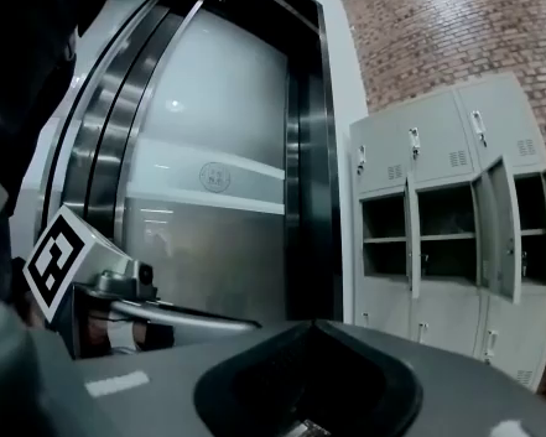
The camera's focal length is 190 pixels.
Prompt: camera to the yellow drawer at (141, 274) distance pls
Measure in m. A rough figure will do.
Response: I can't answer that: there isn't a yellow drawer in the photo.

